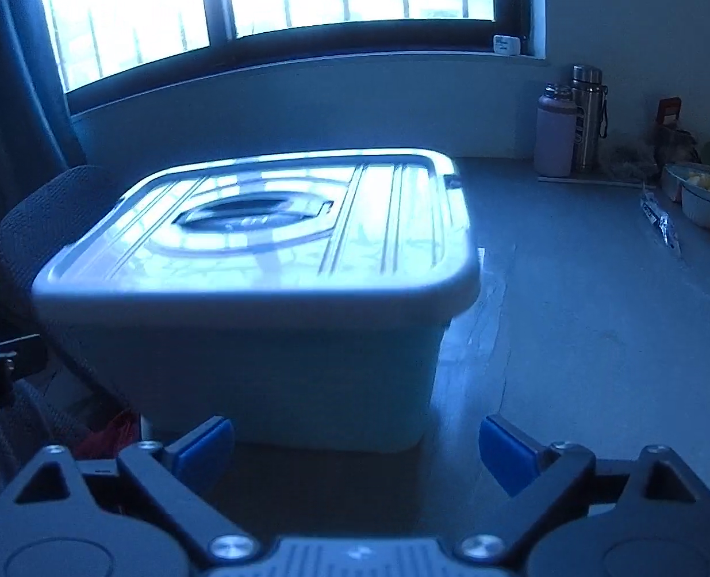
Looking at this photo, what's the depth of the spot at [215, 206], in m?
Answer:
around 0.325 meters
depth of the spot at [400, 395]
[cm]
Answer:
around 27.8 centimeters
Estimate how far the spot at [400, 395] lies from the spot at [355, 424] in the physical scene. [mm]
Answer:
around 48 millimeters
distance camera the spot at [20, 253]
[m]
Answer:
around 0.652 meters
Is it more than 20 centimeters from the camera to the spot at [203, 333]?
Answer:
yes
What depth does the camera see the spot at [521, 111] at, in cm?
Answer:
around 83.6 centimeters
